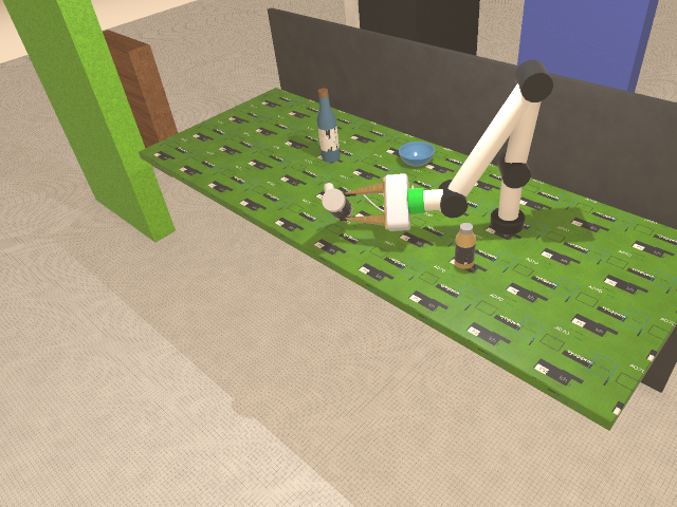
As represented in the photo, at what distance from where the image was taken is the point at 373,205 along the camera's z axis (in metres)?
1.566

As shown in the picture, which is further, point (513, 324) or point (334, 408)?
point (334, 408)

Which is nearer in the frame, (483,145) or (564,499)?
(483,145)

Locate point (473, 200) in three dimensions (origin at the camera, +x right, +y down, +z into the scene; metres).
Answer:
(0.384, -0.152, 1.544)

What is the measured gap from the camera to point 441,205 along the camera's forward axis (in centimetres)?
133.7

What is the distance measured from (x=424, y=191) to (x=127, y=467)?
1240mm

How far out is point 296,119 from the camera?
2030 millimetres

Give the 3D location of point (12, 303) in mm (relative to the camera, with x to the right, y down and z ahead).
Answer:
(-1362, 210, 2368)

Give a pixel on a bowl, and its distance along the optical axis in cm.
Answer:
(417, 153), 174.8 cm

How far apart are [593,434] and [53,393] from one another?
180.6 cm

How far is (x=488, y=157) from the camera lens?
1.269 metres

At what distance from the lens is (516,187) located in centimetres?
132.2

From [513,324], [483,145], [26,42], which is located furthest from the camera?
[26,42]

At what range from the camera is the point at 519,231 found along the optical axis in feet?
4.628

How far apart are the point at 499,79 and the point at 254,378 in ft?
4.127

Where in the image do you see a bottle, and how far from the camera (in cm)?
(327,129), 170.0 cm

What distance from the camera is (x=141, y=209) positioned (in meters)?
2.476

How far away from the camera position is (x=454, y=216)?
1.356m

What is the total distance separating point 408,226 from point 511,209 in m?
0.268
